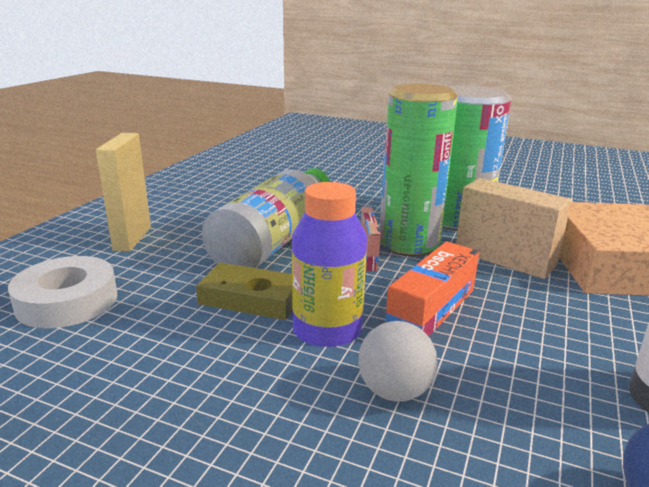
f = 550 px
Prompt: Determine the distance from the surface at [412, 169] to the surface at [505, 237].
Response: About 9.3cm.

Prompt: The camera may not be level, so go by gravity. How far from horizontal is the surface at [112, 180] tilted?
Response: About 90 degrees.

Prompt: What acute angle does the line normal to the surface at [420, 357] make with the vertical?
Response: About 52 degrees.

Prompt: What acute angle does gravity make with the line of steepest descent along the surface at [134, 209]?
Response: About 0 degrees.

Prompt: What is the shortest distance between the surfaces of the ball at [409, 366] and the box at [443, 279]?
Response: About 2.7cm.

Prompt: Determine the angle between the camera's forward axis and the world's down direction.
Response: About 64 degrees.

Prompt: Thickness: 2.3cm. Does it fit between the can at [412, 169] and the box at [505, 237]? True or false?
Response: False.

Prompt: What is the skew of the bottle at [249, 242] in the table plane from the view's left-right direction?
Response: About 66 degrees.

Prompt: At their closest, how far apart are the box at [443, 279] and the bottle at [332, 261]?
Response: About 1.5cm.

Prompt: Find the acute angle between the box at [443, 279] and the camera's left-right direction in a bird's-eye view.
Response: About 54 degrees.

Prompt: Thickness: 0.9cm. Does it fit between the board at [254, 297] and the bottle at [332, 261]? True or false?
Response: False.

